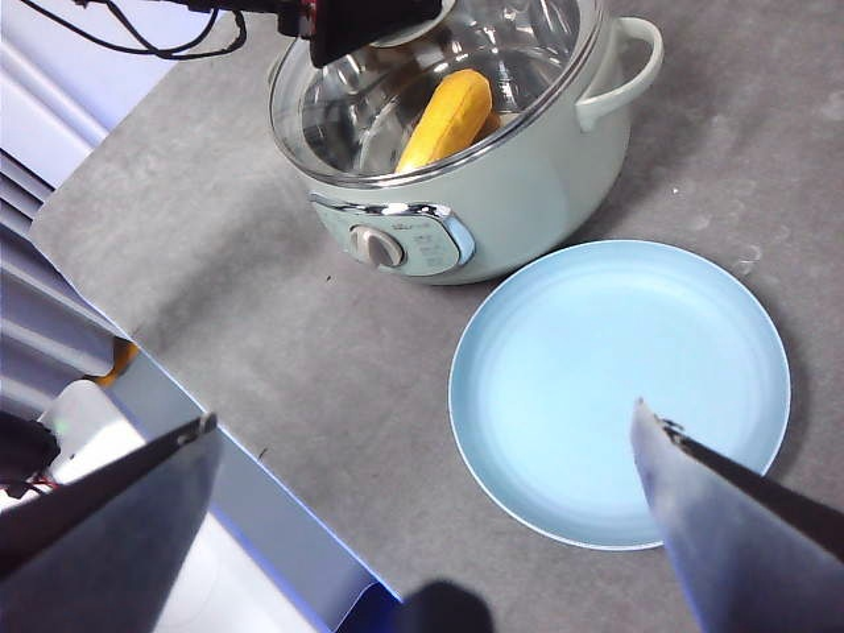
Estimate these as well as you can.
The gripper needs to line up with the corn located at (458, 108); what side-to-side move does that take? Right: 20 millimetres
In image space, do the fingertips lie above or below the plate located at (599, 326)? Below
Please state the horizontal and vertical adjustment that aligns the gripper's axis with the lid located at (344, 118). Left: 70 millimetres; up: 46 millimetres
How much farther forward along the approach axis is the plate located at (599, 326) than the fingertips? About 258 millimetres
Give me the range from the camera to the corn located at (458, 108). About 445 millimetres
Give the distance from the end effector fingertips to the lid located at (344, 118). About 402 millimetres
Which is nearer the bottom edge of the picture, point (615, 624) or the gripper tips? Point (615, 624)
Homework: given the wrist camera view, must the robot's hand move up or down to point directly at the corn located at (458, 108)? Up
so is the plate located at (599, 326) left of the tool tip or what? No
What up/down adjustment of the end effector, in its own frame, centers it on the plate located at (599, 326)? Down: 81 millimetres
